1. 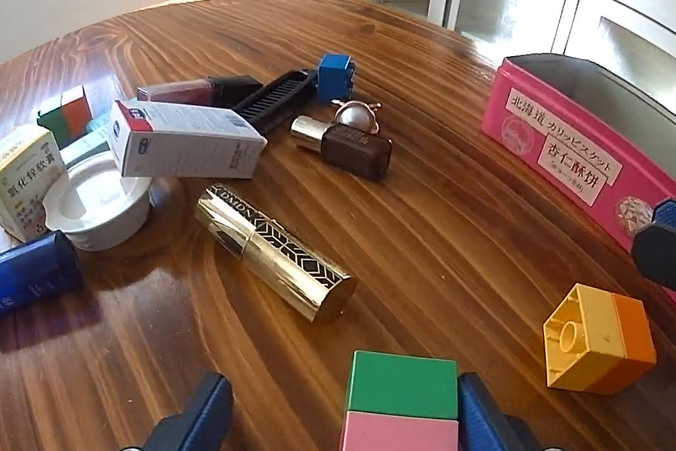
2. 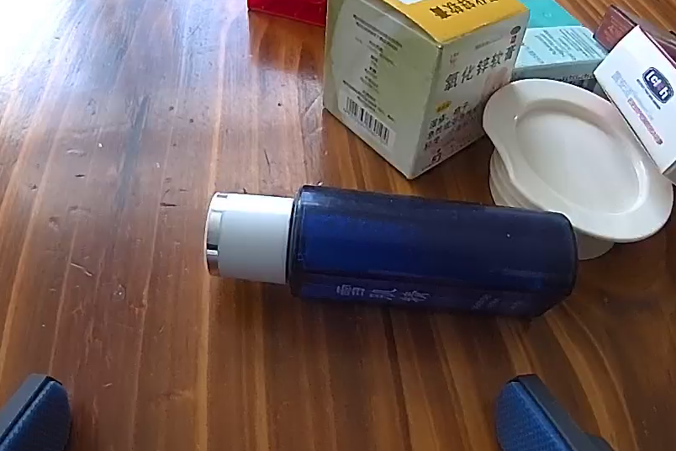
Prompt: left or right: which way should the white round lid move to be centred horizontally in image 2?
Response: Left.

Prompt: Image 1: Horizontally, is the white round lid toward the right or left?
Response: Left.

